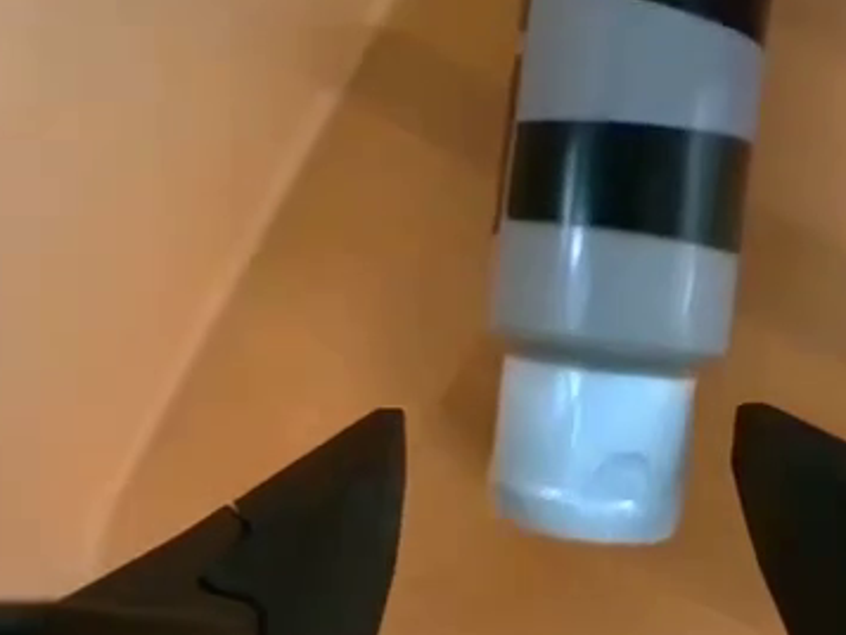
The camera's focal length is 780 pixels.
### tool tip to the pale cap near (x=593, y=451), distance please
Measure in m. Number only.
0.013

